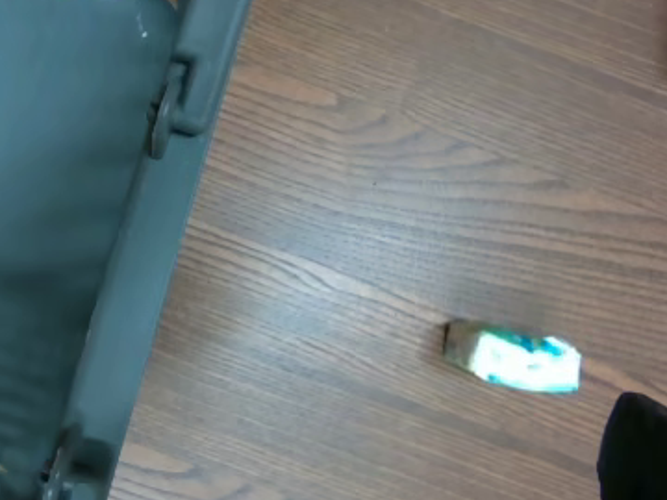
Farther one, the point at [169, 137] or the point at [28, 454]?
The point at [28, 454] lies farther out.
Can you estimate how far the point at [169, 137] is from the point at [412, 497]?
~38 centimeters
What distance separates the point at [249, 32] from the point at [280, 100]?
Around 6 centimeters, point to point.
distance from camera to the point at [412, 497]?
Its depth is about 46 centimeters.
